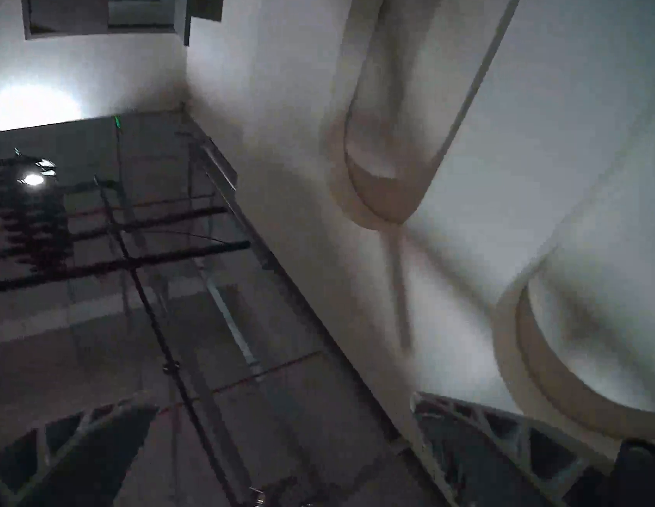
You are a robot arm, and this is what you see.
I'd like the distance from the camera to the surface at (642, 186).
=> Looks like 3.7 ft.
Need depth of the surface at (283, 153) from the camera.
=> The camera is 8.1 ft from the surface at (283, 153).
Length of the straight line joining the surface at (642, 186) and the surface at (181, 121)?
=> Looks like 15.3 ft.
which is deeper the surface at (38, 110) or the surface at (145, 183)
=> the surface at (145, 183)
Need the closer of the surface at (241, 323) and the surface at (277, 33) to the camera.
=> The closer one is the surface at (277, 33).
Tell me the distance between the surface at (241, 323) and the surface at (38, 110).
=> My estimate is 9.9 ft.
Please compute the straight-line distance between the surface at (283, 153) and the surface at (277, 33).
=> Close to 2.3 ft.
